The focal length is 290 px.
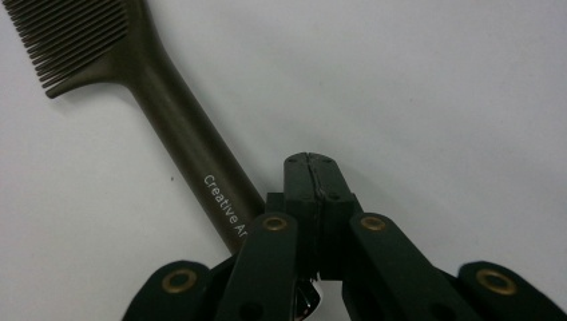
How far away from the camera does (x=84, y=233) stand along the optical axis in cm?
10.5

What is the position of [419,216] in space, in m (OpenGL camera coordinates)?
(0.056, -0.023, -0.119)

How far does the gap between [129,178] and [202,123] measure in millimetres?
39

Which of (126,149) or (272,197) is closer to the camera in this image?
(272,197)

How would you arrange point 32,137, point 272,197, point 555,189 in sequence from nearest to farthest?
point 272,197, point 32,137, point 555,189

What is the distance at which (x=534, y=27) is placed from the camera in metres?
0.144

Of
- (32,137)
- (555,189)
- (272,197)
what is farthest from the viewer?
(555,189)

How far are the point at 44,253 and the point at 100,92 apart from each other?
0.204 feet

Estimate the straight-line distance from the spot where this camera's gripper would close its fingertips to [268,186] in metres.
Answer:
0.015

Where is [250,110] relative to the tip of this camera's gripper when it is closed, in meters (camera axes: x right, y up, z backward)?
(-0.022, 0.027, -0.007)

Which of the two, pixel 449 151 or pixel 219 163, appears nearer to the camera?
pixel 219 163

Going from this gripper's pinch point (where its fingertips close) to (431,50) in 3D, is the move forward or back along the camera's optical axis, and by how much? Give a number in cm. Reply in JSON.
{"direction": "forward", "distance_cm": 2.2}

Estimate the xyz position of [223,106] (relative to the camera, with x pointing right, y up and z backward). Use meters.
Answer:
(-0.024, 0.022, -0.119)

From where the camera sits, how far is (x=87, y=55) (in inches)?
4.22

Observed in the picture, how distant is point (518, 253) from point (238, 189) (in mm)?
121

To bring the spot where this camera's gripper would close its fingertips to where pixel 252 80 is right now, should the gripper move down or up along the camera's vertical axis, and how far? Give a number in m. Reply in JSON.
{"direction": "up", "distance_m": 0.040}

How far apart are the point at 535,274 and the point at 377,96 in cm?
9.9

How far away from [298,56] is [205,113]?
4.9cm

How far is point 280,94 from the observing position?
12.3 cm

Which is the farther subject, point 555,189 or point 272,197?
point 555,189

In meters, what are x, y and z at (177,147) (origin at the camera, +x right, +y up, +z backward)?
(-0.038, 0.004, -0.105)

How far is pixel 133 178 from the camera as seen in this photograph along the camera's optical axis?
11.0cm

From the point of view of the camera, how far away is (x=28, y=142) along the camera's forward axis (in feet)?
0.355

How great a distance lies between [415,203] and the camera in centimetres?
12.0

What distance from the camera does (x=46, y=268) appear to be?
0.101 meters

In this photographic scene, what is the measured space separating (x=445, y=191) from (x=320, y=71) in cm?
7.4

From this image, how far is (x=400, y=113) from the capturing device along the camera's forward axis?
12.7 cm
